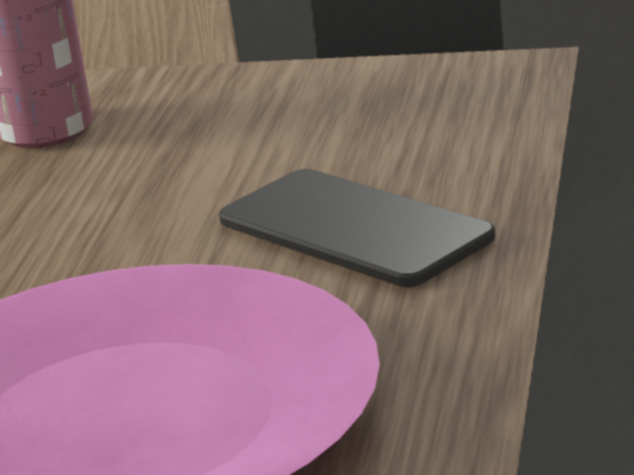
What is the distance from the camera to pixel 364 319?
101.3 cm

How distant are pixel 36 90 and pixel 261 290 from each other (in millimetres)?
308

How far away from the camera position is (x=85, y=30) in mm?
1487

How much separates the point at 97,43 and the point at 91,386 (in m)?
0.534

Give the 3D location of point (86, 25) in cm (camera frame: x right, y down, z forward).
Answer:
(-17.8, -16.4, 149.7)

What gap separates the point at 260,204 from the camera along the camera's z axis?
113.8cm

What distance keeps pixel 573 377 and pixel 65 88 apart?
4.640ft

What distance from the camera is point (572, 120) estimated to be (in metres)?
3.327

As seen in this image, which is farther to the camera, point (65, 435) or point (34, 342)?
point (34, 342)

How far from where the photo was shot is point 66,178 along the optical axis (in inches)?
48.29

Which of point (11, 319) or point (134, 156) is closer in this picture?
point (11, 319)

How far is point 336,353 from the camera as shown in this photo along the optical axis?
950 mm

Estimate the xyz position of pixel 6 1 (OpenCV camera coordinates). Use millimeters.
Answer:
(-197, -150, 1228)

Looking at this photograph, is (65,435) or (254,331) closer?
(65,435)

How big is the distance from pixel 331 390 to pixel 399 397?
1.45 inches

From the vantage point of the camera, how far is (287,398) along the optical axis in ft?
3.070

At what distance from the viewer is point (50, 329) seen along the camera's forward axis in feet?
3.341
